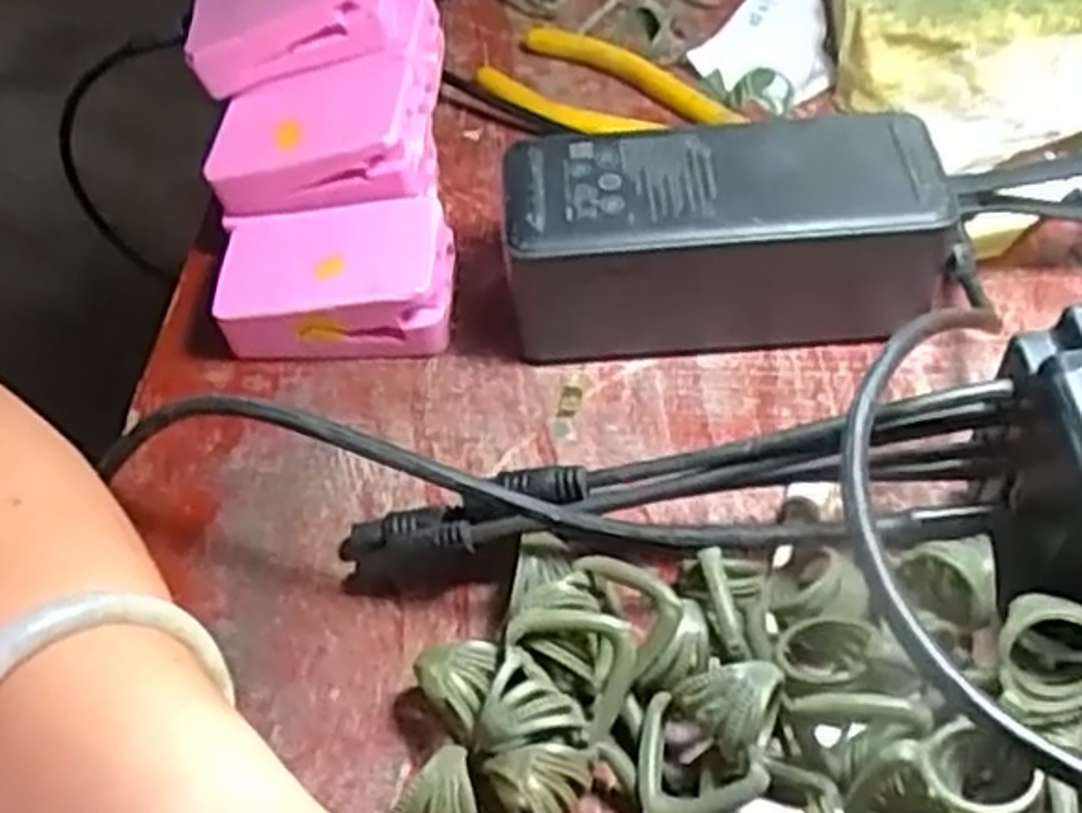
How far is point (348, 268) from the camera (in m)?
0.351
